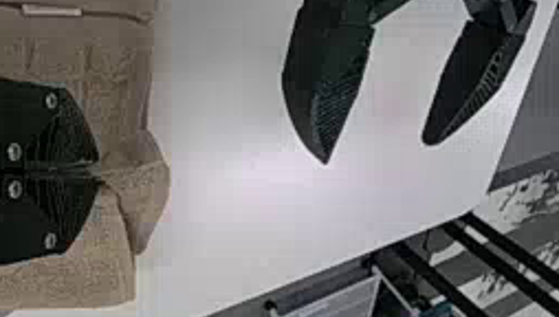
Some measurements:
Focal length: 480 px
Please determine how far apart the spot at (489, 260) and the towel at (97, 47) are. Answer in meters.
~2.17 m
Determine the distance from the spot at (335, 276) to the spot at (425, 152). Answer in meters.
roughly 1.65 m
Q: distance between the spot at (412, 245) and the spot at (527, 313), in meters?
About 2.20 m.
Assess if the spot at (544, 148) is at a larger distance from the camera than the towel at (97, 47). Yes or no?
Yes
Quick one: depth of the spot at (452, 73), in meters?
Estimated at 0.31 m.
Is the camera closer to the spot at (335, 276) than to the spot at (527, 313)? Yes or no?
Yes
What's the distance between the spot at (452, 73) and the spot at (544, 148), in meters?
Best guess: 2.53 m.
